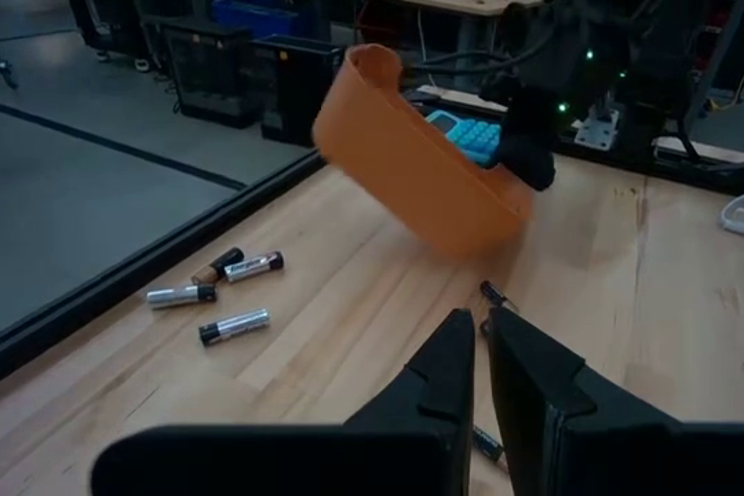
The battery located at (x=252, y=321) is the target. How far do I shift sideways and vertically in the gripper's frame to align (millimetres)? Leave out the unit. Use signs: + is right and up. (-149, -111)
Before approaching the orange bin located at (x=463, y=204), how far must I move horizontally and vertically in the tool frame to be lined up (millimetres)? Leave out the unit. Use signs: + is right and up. (13, -35)
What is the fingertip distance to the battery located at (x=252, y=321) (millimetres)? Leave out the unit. 275
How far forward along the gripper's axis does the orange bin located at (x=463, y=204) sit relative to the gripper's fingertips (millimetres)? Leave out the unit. 268
